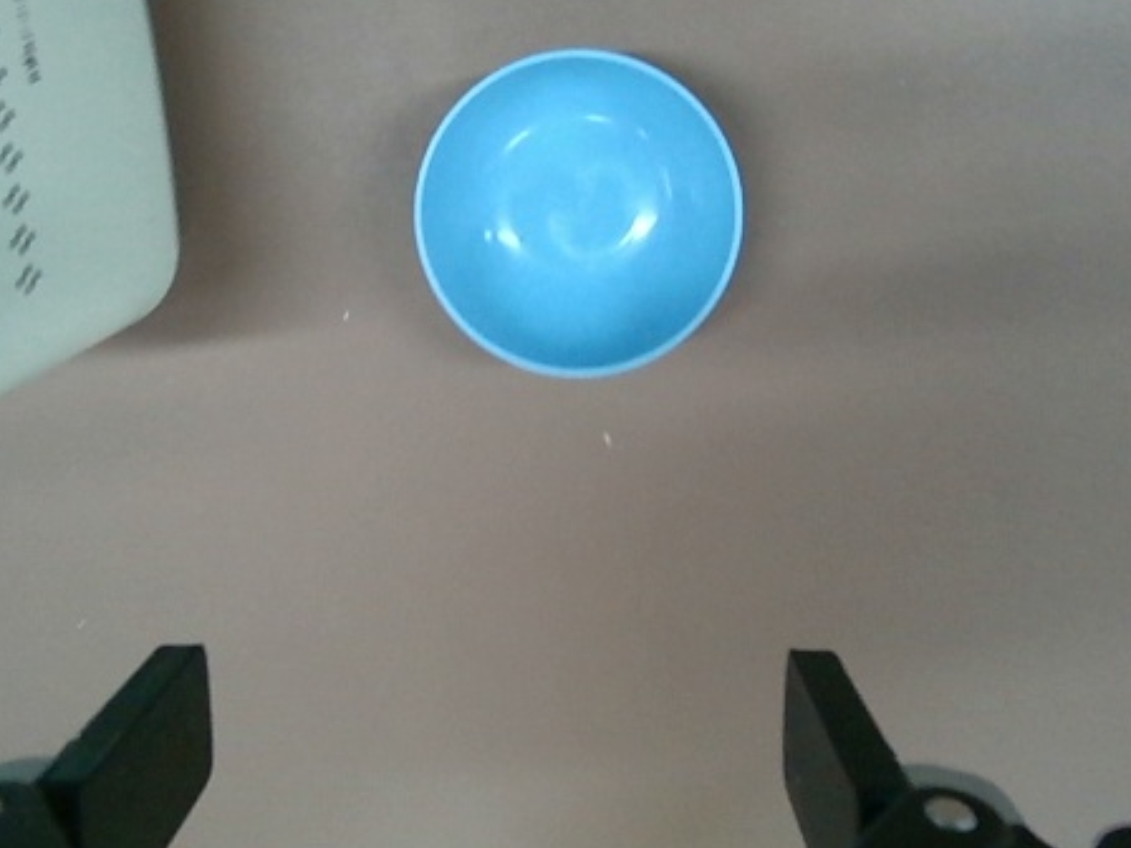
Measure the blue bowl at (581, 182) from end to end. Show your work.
True span ≈ 13.4 cm
Endpoints: (415, 213), (740, 213)
Span in pixels = 740 − 415 = 325 px
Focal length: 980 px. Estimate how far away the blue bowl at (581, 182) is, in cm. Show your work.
Depth = focal length × true span / span in pixels = 980 × 13.4 / 325 = 40.4 cm
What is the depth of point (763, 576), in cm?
49.6
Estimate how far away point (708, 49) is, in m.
0.432
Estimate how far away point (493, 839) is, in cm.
54.3
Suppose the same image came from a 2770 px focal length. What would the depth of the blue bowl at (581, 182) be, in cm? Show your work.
Depth = focal length × true span / span in pixels = 2770 × 13.4 / 325 = 114.2 cm
